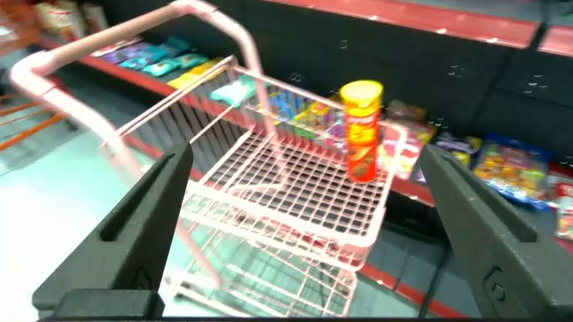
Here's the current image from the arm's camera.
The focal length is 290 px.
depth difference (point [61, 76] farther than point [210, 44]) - 0.87 meters
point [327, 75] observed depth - 1.05 meters
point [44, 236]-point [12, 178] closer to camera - point [44, 236]
